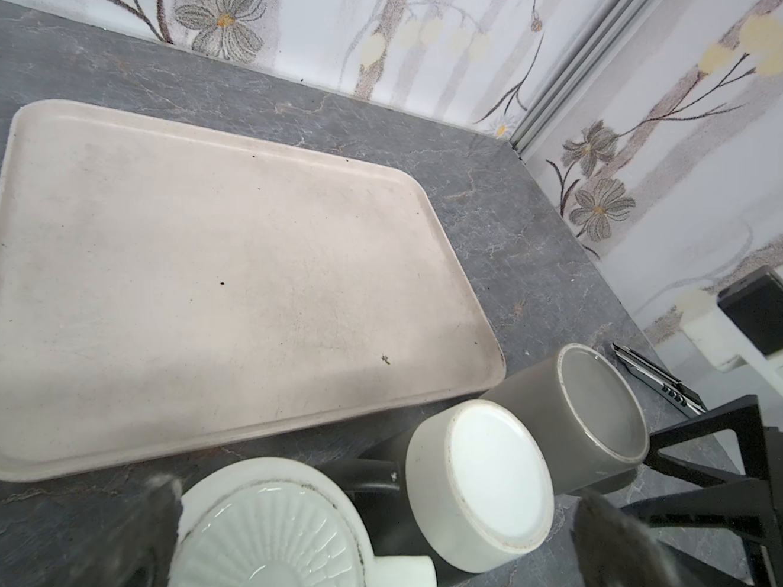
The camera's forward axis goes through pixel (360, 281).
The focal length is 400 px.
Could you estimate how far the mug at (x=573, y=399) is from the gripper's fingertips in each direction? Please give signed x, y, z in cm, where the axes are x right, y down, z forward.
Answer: [11.8, 1.5, 14.1]
